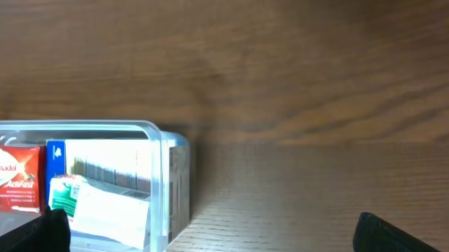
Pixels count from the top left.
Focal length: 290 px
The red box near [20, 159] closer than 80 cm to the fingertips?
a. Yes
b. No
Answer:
a
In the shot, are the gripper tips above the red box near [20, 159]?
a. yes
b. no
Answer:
b
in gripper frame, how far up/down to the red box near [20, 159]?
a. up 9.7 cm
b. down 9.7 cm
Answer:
b
